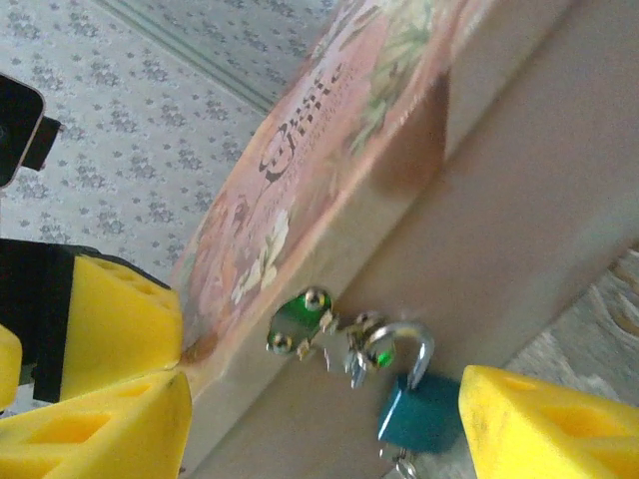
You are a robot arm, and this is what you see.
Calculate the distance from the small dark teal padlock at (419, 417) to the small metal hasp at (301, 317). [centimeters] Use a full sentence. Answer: The actual distance between the small dark teal padlock at (419, 417) and the small metal hasp at (301, 317) is close to 5.4 cm.
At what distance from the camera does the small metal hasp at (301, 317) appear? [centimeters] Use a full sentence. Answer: The camera is separated from the small metal hasp at (301, 317) by 10.1 cm.
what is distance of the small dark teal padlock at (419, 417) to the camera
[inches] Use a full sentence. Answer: The camera sees the small dark teal padlock at (419, 417) at a depth of 4.7 in.
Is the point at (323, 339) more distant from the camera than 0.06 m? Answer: yes
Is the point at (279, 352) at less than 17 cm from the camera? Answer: yes
